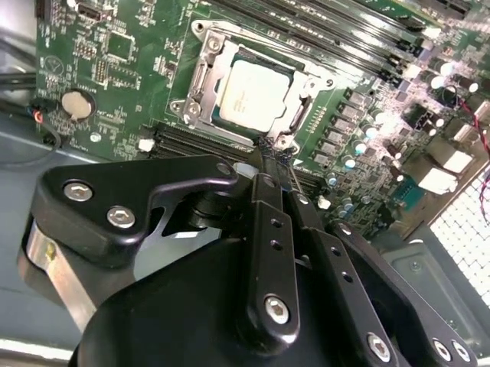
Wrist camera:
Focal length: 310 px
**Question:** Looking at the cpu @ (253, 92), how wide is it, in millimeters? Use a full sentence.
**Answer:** The real-world width of the cpu @ (253, 92) is close to 43 mm.

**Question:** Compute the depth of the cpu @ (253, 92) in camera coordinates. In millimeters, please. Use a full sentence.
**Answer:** From the lens, the cpu @ (253, 92) is about 204 mm away.

